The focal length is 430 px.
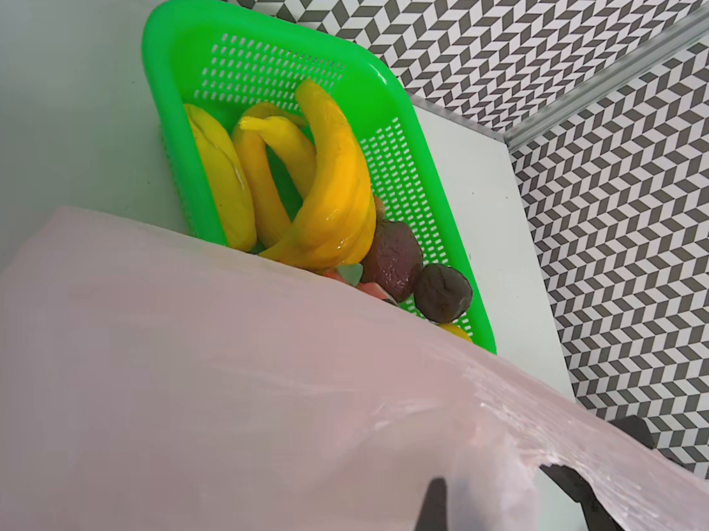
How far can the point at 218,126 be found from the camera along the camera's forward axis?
400mm

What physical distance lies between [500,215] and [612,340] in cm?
29.3

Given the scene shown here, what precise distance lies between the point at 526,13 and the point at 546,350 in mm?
495

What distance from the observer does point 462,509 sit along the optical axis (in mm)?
80

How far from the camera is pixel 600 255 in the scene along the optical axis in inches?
28.35

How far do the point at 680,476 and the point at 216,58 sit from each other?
0.421m

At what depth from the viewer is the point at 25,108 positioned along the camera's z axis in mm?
363

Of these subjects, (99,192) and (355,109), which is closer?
(99,192)

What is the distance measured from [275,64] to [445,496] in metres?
0.412

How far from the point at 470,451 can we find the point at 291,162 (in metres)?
0.362

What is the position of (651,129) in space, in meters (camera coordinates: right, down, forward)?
(0.511, -0.221, 0.649)

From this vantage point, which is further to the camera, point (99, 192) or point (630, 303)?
point (630, 303)

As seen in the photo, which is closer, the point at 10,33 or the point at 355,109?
the point at 10,33

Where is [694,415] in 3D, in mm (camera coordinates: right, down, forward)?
(549, 230, 607)

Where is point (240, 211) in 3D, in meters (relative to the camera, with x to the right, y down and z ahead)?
(-0.090, -0.041, 0.385)

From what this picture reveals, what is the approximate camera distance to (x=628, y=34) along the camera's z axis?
0.599 m

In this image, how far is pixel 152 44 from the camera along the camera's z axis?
330 millimetres

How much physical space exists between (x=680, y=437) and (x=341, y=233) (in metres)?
0.664

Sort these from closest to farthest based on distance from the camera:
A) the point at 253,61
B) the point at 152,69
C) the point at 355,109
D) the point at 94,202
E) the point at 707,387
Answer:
the point at 152,69 → the point at 94,202 → the point at 253,61 → the point at 355,109 → the point at 707,387

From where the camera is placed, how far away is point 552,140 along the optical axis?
789 mm

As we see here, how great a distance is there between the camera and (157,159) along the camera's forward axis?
407mm

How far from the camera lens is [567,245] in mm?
769

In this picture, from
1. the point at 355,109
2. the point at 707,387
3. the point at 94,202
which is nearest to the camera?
the point at 94,202
